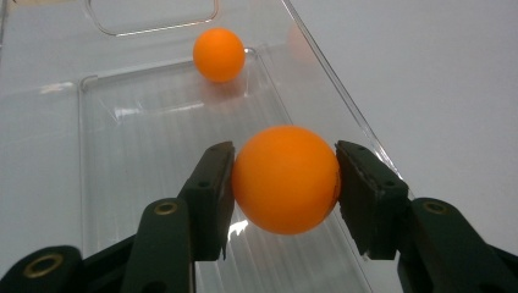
Estimate the orange ball at (218, 50)'s real width, not how big it looks in the image. I need it in millimetres. Roughly is fine. Format: JSON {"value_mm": 38}
How far into the scene is the orange ball at (218, 50), counting from the camera (millimetres)? Roughly is fine. Format: JSON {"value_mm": 190}
